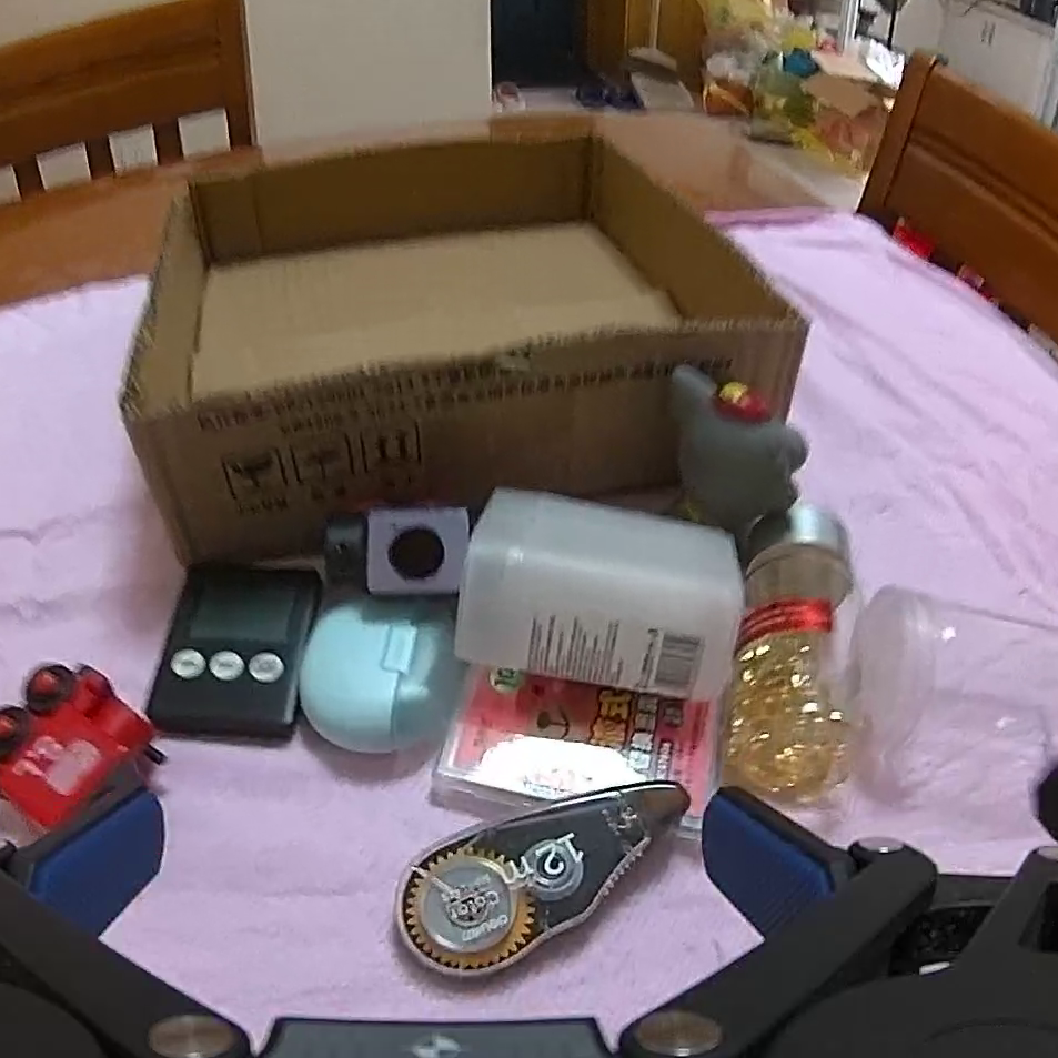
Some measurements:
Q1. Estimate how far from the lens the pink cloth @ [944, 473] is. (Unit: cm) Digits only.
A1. 33.6

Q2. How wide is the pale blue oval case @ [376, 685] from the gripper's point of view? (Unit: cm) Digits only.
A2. 5.2

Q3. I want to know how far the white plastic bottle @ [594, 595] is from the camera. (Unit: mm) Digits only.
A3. 236

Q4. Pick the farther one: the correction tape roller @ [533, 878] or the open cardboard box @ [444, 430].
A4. open cardboard box

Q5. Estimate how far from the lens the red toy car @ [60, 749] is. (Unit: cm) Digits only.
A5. 23.1

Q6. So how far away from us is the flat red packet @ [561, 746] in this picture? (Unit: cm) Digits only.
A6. 24.8

